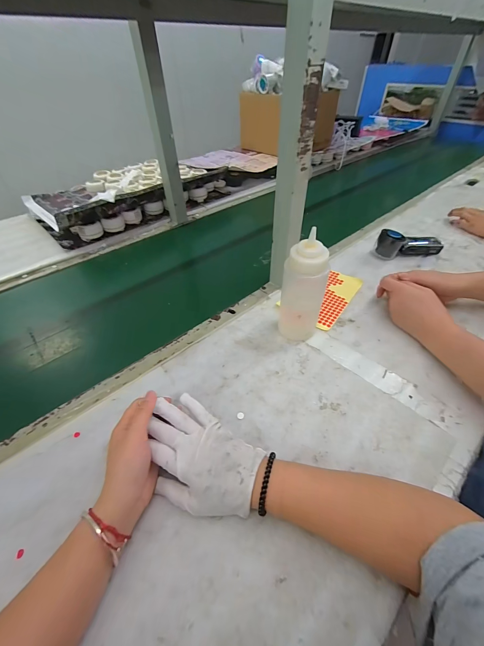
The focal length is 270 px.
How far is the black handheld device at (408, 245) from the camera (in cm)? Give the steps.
Opposite edges: (376, 240), (440, 251)
Physical span: about 15.9 cm
Span in pixels = sqrt((440 - 376)^2 + (251 - 240)^2) = 65 px
Depth = focal length * physical span / span in pixels = 270 * 15.9 / 65 = 66.0 cm
